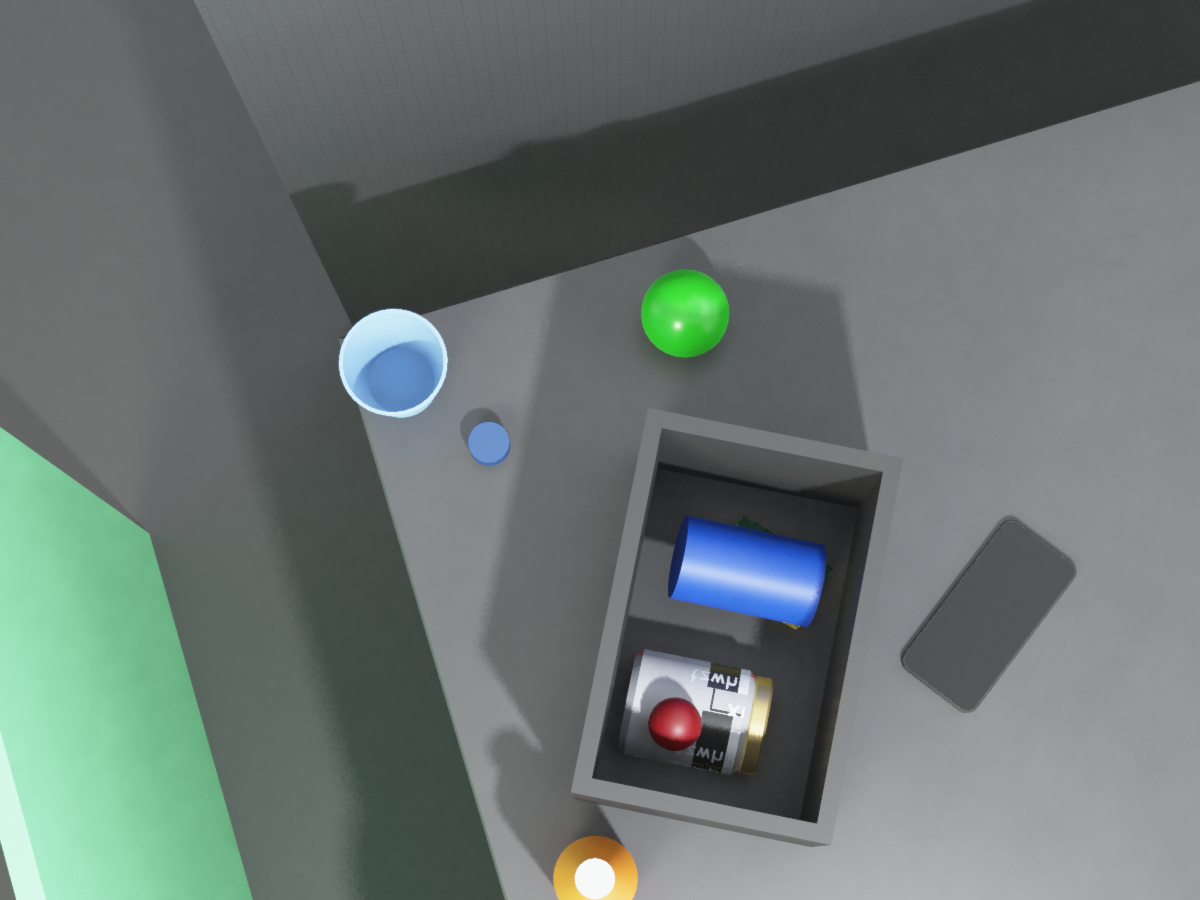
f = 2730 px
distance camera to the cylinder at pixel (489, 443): 2.30 meters.
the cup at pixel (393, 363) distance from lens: 2.33 meters.
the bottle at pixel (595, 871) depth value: 2.06 meters.
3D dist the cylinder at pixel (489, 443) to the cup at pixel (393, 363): 0.11 meters.
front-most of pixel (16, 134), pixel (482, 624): Pixel (482, 624).
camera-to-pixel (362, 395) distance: 2.28 meters.
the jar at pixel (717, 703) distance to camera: 2.20 meters.
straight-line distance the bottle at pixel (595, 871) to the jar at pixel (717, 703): 0.20 meters.
